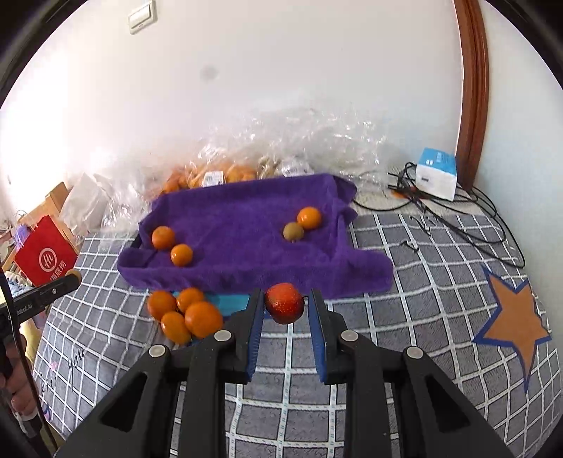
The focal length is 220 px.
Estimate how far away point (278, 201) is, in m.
0.374
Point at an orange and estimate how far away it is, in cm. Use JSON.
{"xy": [204, 320], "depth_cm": 19.5}
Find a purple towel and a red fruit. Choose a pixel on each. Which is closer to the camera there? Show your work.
Purple towel: at (233, 224), depth ≈ 34.3 cm
Red fruit: at (284, 301), depth ≈ 10.7 cm
Depths: 10.7 < 34.3
Answer: red fruit
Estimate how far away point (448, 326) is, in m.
0.166
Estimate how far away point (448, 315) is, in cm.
18.0
